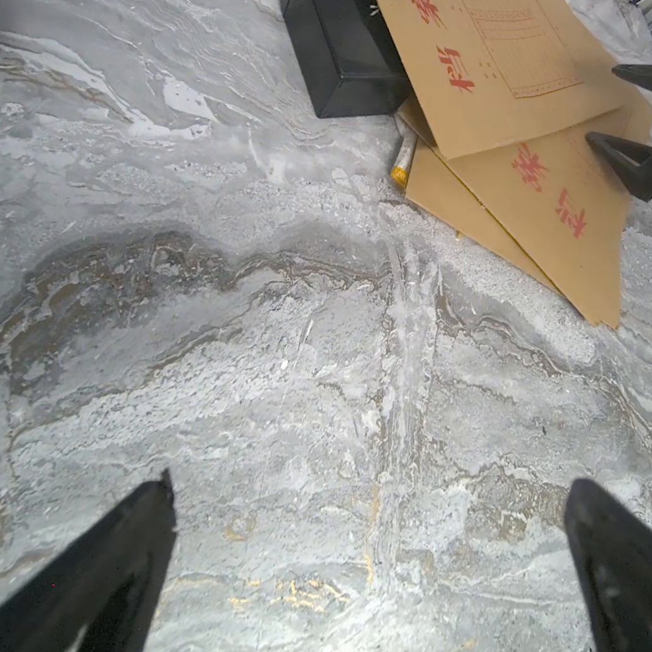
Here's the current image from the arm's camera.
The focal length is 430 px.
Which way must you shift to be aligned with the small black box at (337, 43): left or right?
left

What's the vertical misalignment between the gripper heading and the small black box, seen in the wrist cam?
up 3.3 inches

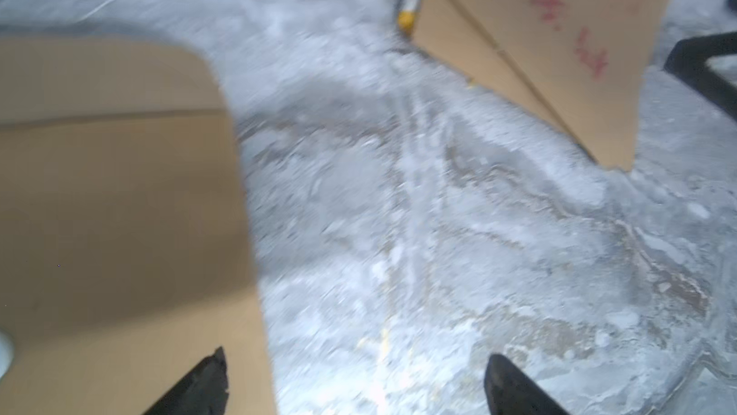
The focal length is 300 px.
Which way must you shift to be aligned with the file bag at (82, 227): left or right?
left

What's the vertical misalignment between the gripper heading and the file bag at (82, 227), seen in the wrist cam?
up 0.5 inches

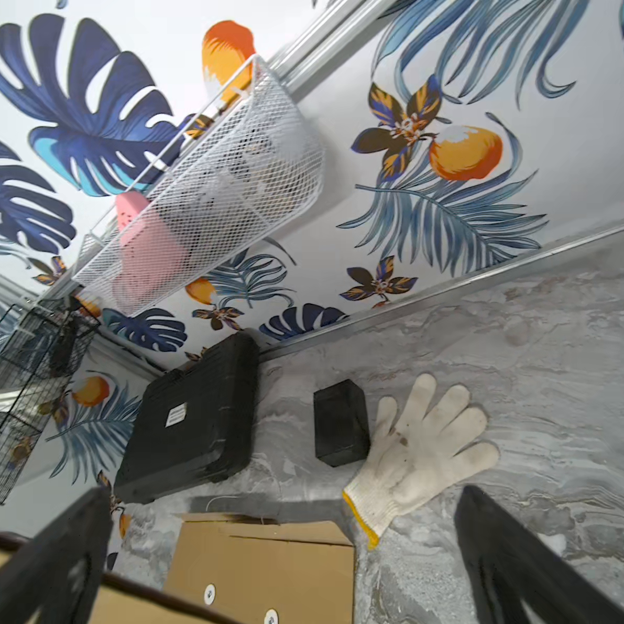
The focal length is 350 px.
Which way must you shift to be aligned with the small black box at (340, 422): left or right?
right

